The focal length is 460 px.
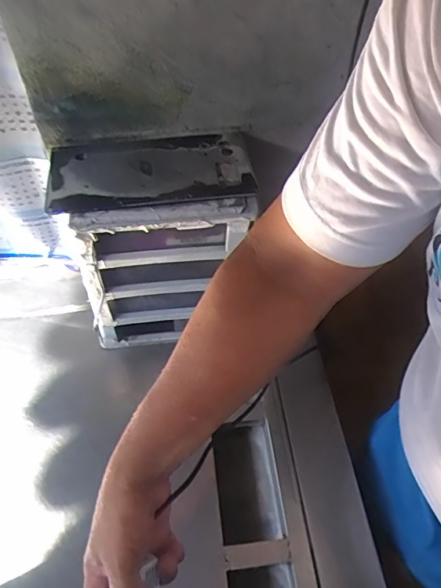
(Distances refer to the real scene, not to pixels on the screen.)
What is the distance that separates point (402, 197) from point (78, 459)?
0.496 meters

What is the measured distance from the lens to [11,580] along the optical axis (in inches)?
20.15

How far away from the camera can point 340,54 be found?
1.732 feet

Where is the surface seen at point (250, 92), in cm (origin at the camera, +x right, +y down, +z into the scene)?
(3.6, -24.2, 54.9)

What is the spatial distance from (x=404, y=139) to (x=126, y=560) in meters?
0.350

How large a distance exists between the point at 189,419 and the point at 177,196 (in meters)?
0.258

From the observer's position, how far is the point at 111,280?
0.566m

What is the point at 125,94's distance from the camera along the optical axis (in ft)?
1.763

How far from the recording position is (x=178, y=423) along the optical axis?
370mm

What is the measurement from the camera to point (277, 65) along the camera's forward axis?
52.9 cm

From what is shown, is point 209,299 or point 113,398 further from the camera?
point 113,398

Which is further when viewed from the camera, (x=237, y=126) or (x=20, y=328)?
(x=20, y=328)

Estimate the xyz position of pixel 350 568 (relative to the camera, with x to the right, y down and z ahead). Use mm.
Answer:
(164, 348, 578)

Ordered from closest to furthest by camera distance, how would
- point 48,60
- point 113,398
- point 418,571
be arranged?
point 48,60
point 418,571
point 113,398

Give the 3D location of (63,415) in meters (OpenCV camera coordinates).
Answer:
(-0.211, 0.163, 0.615)

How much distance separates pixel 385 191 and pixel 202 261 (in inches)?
12.23

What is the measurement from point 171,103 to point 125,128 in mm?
66

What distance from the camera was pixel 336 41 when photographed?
1.695ft

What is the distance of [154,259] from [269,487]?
1.104 ft

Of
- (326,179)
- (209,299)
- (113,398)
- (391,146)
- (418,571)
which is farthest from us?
(113,398)

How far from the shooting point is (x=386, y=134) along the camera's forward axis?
25.7 centimetres

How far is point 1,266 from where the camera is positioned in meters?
0.767

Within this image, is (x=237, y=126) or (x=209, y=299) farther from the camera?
(x=237, y=126)
